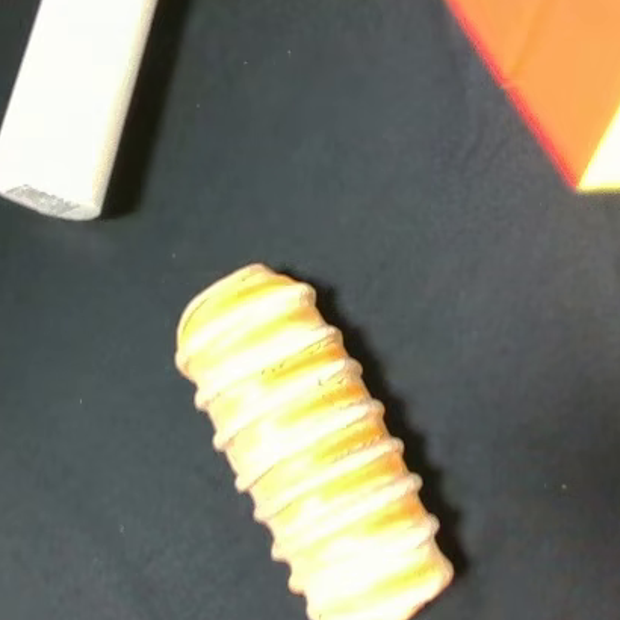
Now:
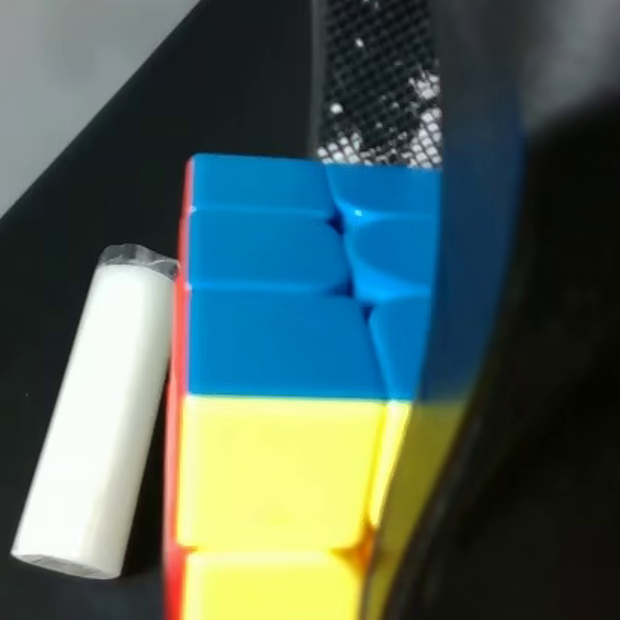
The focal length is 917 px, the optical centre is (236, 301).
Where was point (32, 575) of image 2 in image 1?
[2, 217]
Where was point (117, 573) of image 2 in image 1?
[97, 213]
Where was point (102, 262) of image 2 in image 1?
out of view
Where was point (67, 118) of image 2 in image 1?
out of view
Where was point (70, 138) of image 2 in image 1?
out of view
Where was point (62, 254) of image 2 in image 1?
out of view
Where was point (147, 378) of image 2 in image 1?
[136, 20]
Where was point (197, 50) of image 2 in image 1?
out of view
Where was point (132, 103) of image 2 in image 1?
out of view
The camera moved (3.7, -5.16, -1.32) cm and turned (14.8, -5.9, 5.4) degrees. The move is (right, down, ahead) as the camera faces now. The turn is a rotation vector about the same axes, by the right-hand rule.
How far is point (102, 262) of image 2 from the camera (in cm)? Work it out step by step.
Match in image 1: out of view, so can't triangulate
Estimated depth ≈ 48.3 cm
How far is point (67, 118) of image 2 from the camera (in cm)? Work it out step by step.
Match in image 1: out of view, so can't triangulate
Estimated depth ≈ 58.5 cm
